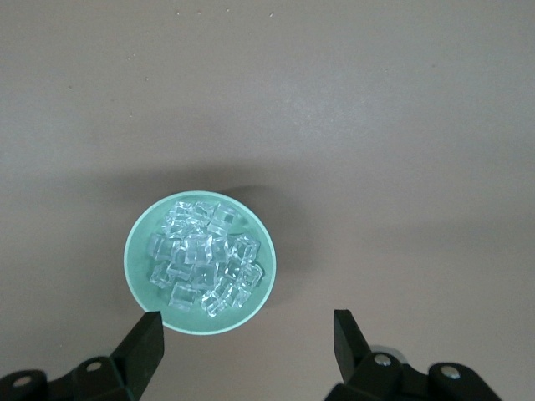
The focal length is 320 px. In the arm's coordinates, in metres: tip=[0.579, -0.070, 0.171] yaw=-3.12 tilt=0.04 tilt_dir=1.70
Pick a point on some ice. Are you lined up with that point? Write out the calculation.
Ice: at (182, 296)
Where the gripper would land: (255, 238)
Gap right in the picture ≈ -0.073 m
Gap up in the picture ≈ -0.055 m
Picture right, in the arm's axes = (cos(yaw), sin(yaw)) = (cos(-3.12), sin(-3.12)) = (-1.000, -0.022)
Picture up, in the arm's axes = (-sin(yaw), cos(yaw)) = (0.022, -1.000)
Move = gap right * picture right + gap up * picture up = -0.073 * (-1.000, -0.022) + (-0.055) * (0.022, -1.000) = (0.072, 0.057) m
Goal = tip + move = (0.579, -0.070) + (0.072, 0.057) = (0.651, -0.013) m
Length of the move = sqrt(0.072^2 + 0.057^2) = 0.092 m
Lined up (within 0.02 m)? 0.092 >= 0.02, so no
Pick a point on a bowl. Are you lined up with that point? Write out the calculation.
Bowl: at (153, 298)
Where the gripper would land: (255, 238)
Gap right in the picture ≈ -0.100 m
Gap up in the picture ≈ -0.055 m
Picture right, in the arm's axes = (cos(yaw), sin(yaw)) = (cos(-3.12), sin(-3.12)) = (-1.000, -0.022)
Picture up, in the arm's axes = (-sin(yaw), cos(yaw)) = (0.022, -1.000)
Move = gap right * picture right + gap up * picture up = -0.100 * (-1.000, -0.022) + (-0.055) * (0.022, -1.000) = (0.099, 0.057) m
Goal = tip + move = (0.579, -0.070) + (0.099, 0.057) = (0.678, -0.013) m
Length of the move = sqrt(0.099^2 + 0.057^2) = 0.114 m
Lined up (within 0.02 m)? 0.114 >= 0.02, so no
